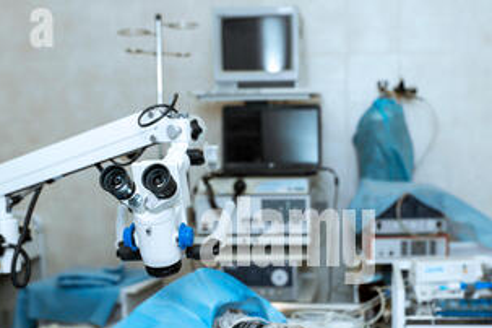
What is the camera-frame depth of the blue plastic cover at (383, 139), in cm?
307.6
